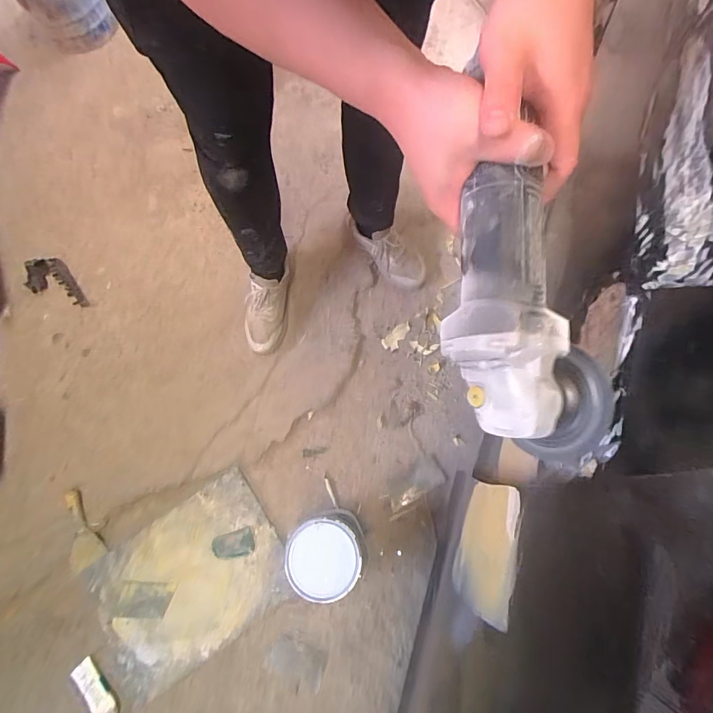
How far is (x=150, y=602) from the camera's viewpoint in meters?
0.928

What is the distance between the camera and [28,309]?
1144mm

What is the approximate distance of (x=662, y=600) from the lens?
0.174m

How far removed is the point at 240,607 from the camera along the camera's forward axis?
3.047 feet

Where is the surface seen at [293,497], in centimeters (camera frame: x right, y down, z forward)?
(-15.5, 34.6, 98.7)

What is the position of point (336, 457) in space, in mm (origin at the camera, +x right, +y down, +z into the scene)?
(-52, 256, 1019)

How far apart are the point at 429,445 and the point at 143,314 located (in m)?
0.857

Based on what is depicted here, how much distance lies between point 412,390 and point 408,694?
2.054 ft

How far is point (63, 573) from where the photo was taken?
972mm

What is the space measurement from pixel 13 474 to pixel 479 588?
1.183 meters

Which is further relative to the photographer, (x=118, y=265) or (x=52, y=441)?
(x=118, y=265)

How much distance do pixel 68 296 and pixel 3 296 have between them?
17.9cm

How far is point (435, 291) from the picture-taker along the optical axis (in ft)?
3.696

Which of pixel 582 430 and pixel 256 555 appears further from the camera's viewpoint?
pixel 256 555

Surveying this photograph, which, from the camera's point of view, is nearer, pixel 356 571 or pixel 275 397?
pixel 356 571

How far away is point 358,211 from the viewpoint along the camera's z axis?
100.9cm

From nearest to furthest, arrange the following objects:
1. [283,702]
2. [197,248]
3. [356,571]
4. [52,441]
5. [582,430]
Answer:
1. [582,430]
2. [356,571]
3. [283,702]
4. [52,441]
5. [197,248]

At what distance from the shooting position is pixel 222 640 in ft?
3.003

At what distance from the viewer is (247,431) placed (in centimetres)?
103.0

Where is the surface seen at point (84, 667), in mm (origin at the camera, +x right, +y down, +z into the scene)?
(-610, 696, 903)

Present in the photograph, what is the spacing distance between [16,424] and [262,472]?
65.5cm

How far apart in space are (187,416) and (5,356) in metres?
0.548

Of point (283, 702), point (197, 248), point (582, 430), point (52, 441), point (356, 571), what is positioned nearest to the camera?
point (582, 430)
